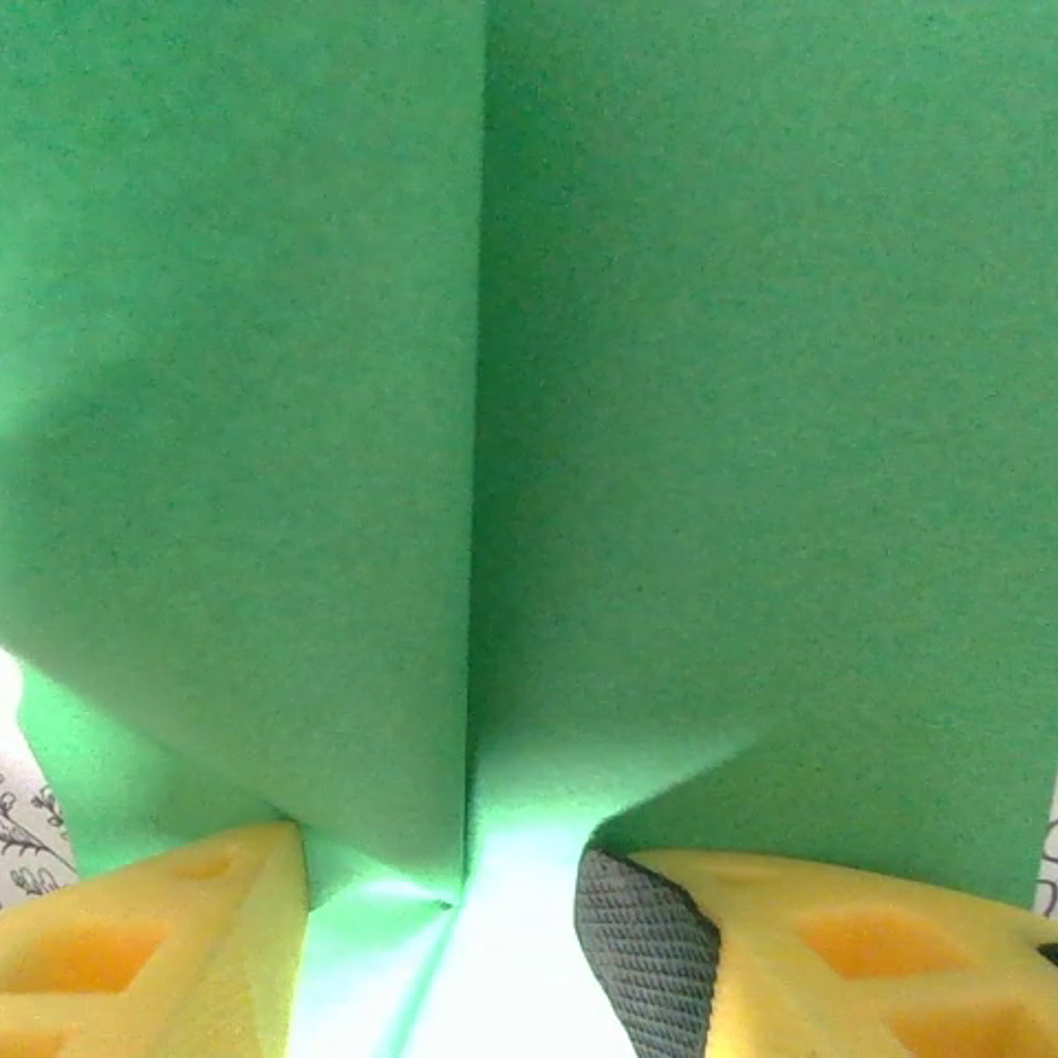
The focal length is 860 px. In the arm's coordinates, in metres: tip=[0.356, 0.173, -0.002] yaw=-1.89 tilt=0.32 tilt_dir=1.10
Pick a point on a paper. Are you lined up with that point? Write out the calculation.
Paper: at (490, 397)
Going straight down, the gripper lands at: (484, 856)
Offset right in the image: about 0.002 m
Offset up in the image: about 0.051 m
Image right, in the arm's axes = (cos(yaw), sin(yaw)) = (cos(-1.89), sin(-1.89)) = (-0.314, -0.949)
Image up, in the arm's axes = (-sin(yaw), cos(yaw)) = (0.949, -0.314)
Move = offset right * image right + offset up * image up = 0.002 * (-0.314, -0.949) + 0.051 * (0.949, -0.314) = (0.048, -0.018) m
New position = tip + move = (0.356, 0.173) + (0.048, -0.018) = (0.404, 0.155) m
Length of the move = sqrt(0.048^2 + (-0.018)^2) = 0.051 m
Lined up (within 0.02 m)? 0.051 >= 0.02, so no
